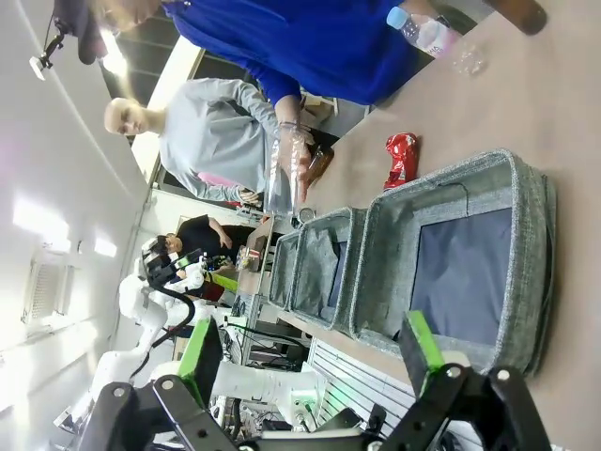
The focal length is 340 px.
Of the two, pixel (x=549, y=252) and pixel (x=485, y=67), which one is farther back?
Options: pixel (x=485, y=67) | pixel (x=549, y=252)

pixel (x=485, y=67)

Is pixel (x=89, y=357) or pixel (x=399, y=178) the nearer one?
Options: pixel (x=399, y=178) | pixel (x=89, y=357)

pixel (x=399, y=178)

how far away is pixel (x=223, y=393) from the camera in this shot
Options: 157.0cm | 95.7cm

95.7cm

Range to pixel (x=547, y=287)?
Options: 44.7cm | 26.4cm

26.4cm

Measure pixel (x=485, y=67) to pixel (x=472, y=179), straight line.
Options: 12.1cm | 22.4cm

22.4cm

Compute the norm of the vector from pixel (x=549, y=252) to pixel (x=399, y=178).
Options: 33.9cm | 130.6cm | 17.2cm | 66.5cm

33.9cm

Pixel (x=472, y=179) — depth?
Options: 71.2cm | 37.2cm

37.2cm

